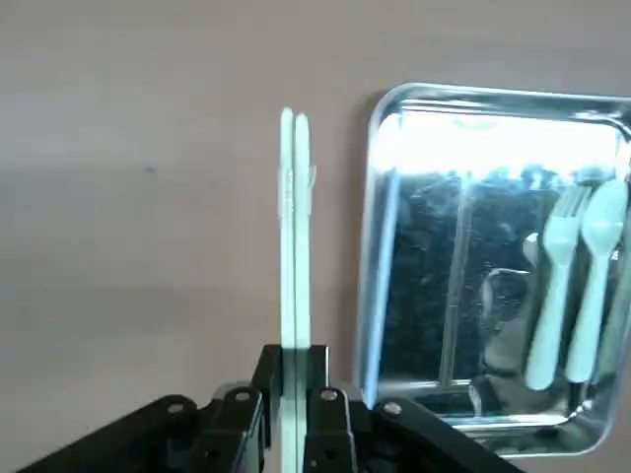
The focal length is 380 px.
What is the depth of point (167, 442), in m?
0.097
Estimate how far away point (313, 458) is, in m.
0.077
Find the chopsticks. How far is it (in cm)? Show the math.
Position in the image: (295, 227)
Endpoints: (280, 290), (310, 290)
Span in the image = 310 - 280 = 30 px
Actual span: about 1.2 cm
Depth = focal length * actual span / span in the image = 380 * 1.2 / 30 = 15.2 cm
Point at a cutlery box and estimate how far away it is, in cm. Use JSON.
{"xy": [374, 247], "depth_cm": 26.2}
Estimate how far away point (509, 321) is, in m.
0.282
